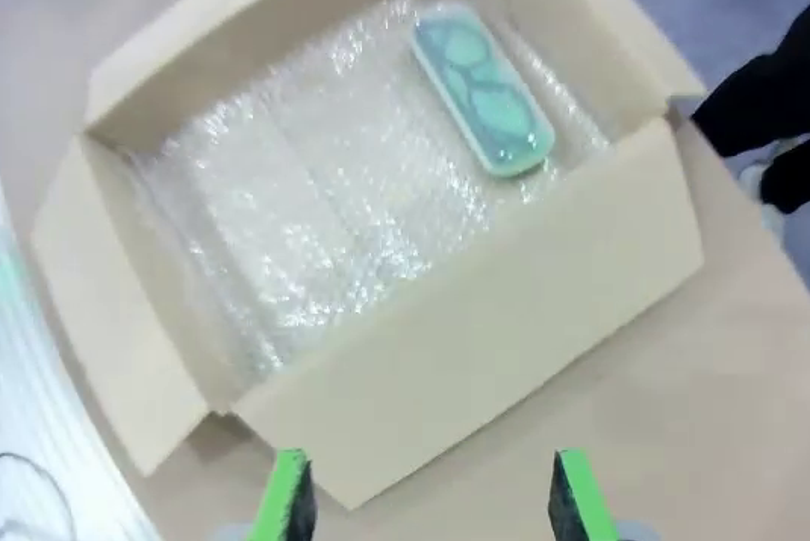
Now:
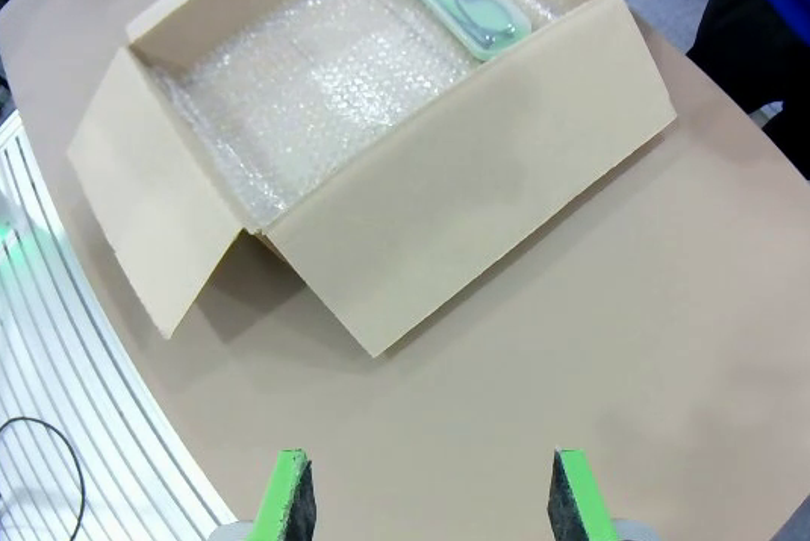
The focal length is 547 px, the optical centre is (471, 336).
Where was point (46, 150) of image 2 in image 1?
[17, 206]
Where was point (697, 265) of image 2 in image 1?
[695, 431]
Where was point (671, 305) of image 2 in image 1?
[660, 472]
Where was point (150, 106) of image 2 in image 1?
[109, 230]
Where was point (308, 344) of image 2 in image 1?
hidden
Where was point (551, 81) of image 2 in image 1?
[568, 243]
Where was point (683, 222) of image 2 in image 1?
[690, 382]
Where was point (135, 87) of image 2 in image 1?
[92, 198]
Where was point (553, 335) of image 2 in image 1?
[534, 498]
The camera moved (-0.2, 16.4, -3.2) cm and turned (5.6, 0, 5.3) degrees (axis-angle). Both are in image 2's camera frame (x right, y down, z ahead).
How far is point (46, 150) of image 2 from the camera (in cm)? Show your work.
In image 1: (17, 206)
Lens distortion: too large to triangulate
Depth by eye ≈ 46.8 cm
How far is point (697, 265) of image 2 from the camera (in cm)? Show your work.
In image 1: (695, 431)
Lens distortion: too large to triangulate
Depth by eye ≈ 44.5 cm
